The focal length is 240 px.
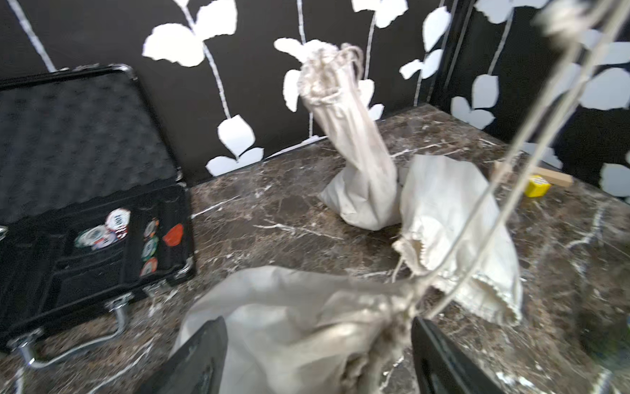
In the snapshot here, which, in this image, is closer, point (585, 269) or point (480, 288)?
point (480, 288)

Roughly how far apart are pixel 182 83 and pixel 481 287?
0.560 meters

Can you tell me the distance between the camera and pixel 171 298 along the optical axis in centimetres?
36.6

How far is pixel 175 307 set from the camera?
0.357 metres

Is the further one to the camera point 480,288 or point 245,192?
point 245,192

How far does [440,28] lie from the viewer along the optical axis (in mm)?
679

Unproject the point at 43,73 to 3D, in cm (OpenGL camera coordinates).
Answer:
(-40.7, 17.4, -35.9)

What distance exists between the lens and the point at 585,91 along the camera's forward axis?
20.33 inches

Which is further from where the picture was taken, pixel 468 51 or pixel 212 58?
pixel 468 51

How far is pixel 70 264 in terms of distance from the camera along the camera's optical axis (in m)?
0.397

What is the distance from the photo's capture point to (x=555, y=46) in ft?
1.734

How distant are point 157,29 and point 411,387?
0.608 m

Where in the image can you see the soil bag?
[296, 338]

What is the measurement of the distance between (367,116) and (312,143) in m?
0.397

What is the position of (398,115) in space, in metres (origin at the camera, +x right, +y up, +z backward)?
(0.256, 0.235, -0.734)

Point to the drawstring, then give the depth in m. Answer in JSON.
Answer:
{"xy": [410, 300], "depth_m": 0.113}

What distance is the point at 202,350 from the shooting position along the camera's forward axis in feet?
0.260

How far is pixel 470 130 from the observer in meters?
0.667

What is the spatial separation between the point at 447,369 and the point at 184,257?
398mm
